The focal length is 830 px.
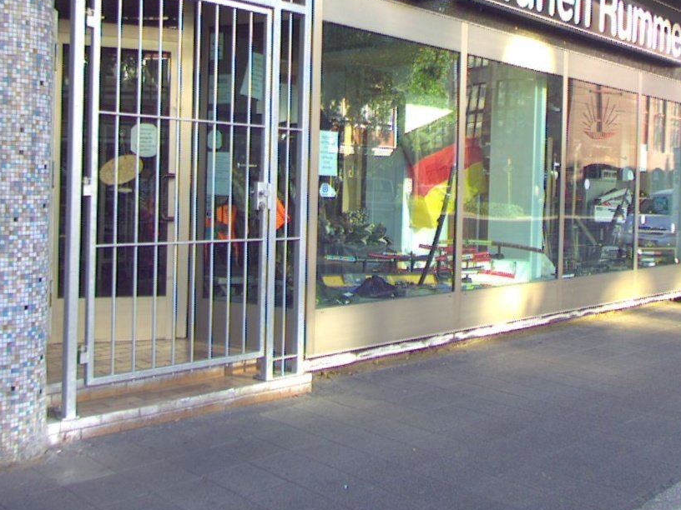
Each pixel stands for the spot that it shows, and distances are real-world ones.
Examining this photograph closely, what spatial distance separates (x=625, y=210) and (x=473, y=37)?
467 centimetres

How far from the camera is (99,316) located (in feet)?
19.0

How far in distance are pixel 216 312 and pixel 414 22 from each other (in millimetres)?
2538

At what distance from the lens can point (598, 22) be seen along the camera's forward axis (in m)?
8.18

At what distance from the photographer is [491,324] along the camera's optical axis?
7.41 m

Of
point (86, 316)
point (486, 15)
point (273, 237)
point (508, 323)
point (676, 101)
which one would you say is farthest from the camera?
point (676, 101)

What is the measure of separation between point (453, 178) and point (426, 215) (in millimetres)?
1090

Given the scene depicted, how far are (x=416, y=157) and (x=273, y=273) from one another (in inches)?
119

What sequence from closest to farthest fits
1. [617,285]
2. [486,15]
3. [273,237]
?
1. [273,237]
2. [486,15]
3. [617,285]

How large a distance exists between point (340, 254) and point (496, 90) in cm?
272

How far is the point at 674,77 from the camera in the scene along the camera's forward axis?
9.99 meters

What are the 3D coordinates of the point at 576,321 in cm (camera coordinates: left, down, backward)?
(-238, 63, -876)

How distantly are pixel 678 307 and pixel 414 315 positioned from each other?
5052 mm

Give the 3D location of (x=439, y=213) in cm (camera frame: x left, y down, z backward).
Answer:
(-94, -39, -811)

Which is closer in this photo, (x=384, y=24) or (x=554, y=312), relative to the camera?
(x=384, y=24)

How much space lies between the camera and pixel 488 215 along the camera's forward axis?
886cm

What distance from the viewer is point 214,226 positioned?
18.7 ft

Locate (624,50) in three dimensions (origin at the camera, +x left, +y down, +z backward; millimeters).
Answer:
(-3043, -2141, -9104)

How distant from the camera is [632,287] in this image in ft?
30.9

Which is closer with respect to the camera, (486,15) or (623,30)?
(486,15)

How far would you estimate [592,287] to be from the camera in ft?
28.6

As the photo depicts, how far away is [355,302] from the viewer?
19.5ft
